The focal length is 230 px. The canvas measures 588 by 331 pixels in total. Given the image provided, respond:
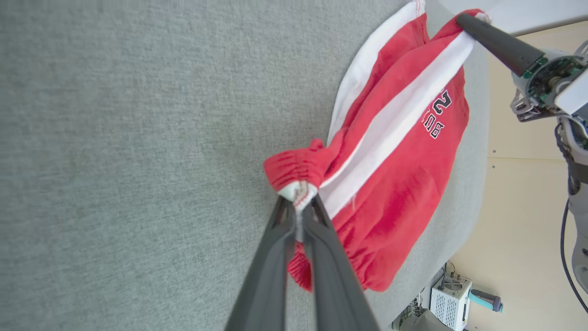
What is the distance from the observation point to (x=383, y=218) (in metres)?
0.207

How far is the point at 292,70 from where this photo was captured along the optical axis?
14.5 cm

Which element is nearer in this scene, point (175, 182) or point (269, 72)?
point (175, 182)

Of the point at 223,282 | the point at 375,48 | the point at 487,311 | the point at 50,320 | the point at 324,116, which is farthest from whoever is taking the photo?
the point at 487,311

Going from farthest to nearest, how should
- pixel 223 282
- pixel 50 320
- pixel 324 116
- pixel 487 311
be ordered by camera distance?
pixel 487 311 > pixel 324 116 > pixel 223 282 > pixel 50 320

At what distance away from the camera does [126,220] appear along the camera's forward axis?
0.320 feet

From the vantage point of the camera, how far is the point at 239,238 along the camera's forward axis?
0.128m

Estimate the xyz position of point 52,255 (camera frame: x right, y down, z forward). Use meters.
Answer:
(-0.096, 0.038, 0.084)

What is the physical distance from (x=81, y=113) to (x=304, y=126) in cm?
11.2

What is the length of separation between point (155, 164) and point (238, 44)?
7.6cm

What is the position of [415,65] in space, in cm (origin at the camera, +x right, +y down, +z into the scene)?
(11.0, -8.5, 20.3)

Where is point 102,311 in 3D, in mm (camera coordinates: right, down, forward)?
(-84, 67, 94)

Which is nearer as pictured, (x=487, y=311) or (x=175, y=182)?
(x=175, y=182)

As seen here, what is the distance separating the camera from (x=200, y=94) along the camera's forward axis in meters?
0.112

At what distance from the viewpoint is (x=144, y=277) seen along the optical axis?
0.103 metres

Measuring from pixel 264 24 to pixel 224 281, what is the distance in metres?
0.150

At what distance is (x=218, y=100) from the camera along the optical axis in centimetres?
11.8

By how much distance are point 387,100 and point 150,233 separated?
18.8cm

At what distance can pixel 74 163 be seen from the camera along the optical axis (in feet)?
0.281

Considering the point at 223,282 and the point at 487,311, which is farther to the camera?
the point at 487,311

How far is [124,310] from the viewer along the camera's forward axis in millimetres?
99

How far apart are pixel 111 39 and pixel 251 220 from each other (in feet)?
0.354
